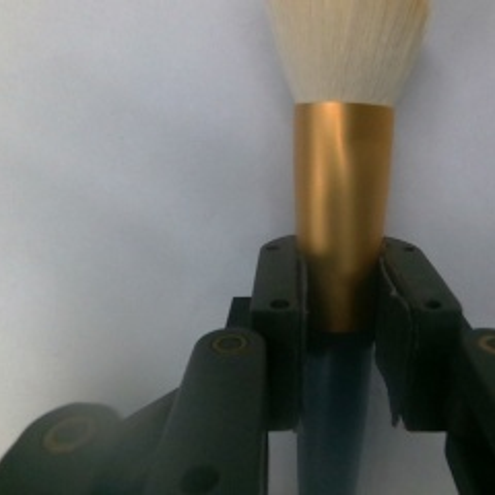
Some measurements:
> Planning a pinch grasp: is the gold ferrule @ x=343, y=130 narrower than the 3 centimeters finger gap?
yep
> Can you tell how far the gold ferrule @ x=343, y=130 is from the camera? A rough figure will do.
Approximately 8 centimeters.
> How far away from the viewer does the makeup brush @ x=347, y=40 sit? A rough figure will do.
7 centimeters or so.
